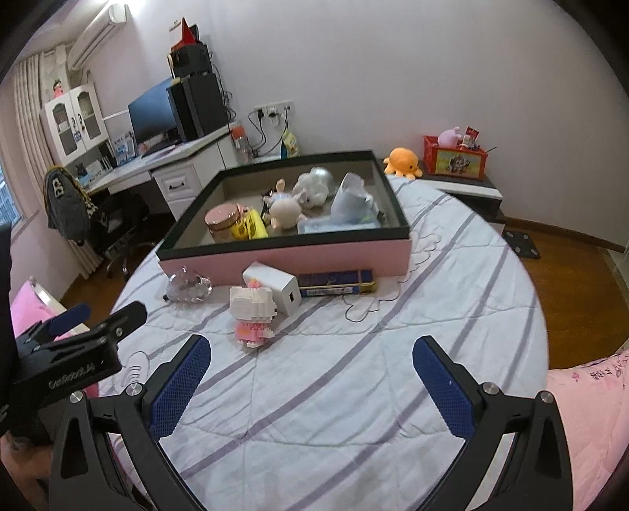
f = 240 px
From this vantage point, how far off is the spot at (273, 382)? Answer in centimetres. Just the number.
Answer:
18.1
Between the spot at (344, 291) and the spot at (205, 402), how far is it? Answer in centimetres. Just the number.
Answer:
16.6
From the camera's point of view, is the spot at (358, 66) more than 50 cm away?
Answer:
Yes.
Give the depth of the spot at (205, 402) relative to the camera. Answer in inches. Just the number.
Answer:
6.7
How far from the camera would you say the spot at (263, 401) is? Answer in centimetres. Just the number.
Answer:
16.9
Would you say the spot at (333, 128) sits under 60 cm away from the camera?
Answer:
No.
